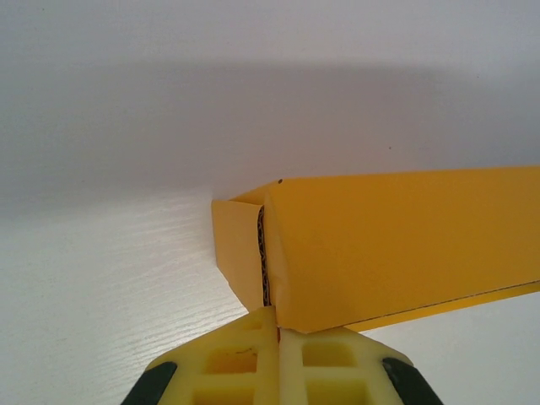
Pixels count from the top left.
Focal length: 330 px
[INFO] farther item, the smooth orange rectangular card box at (396, 245) vs the spot at pixel (340, 155): The spot at pixel (340, 155).
[INFO] depth at the spot at pixel (143, 14): 0.168m.
[INFO] the spot at pixel (132, 231) camera distance: 0.173m.
[INFO] the spot at pixel (69, 170) distance from viewpoint: 0.162m.
[INFO] distance from camera to the spot at pixel (464, 269): 0.101m.
